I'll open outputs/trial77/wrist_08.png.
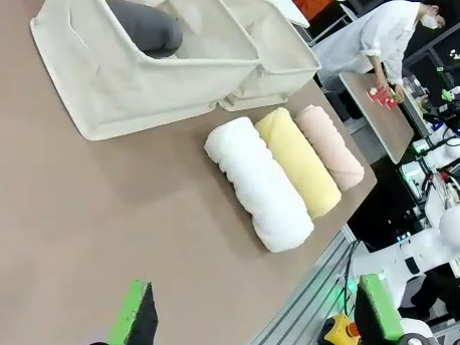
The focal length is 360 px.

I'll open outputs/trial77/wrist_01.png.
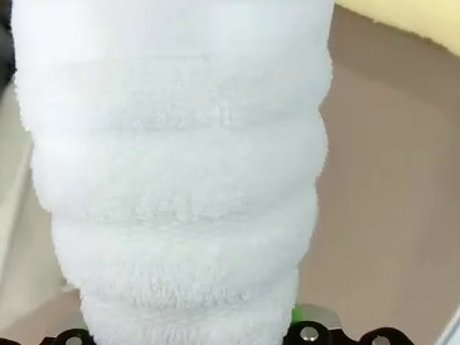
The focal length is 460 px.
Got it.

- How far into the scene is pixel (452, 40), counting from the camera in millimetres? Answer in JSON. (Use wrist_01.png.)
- {"estimate_mm": 274}
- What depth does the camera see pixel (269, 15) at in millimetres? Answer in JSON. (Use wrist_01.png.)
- {"estimate_mm": 80}
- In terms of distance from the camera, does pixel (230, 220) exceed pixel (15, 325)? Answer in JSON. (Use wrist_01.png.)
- {"estimate": false}
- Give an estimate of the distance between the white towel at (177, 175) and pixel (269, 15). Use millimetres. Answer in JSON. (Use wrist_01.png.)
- {"estimate_mm": 34}
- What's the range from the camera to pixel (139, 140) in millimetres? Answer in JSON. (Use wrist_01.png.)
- {"estimate_mm": 82}
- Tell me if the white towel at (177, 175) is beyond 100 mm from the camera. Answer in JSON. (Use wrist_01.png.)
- {"estimate": false}
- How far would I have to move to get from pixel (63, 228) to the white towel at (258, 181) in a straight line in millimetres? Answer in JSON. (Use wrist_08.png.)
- {"estimate_mm": 279}
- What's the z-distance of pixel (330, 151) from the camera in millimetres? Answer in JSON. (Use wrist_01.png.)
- {"estimate_mm": 349}
